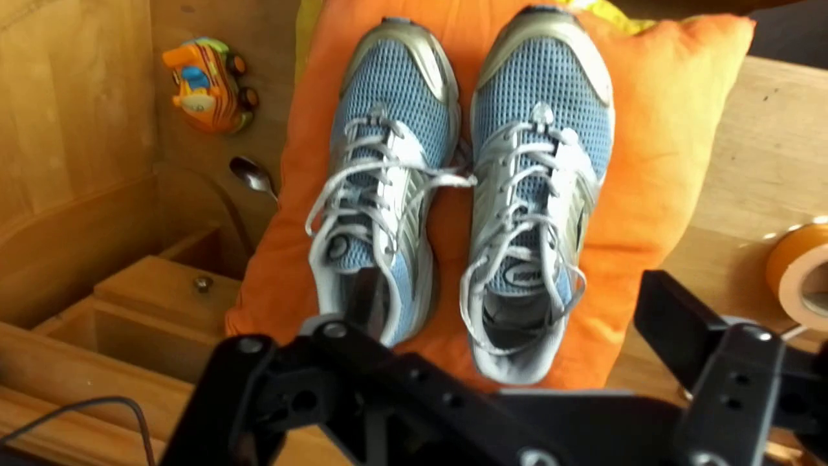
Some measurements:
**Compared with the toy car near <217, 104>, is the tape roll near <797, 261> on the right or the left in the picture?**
right

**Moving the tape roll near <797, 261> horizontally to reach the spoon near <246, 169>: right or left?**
left

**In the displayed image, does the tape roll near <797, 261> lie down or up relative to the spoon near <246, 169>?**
down

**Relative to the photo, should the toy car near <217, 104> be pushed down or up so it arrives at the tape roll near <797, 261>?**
down

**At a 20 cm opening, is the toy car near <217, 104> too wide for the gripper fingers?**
no

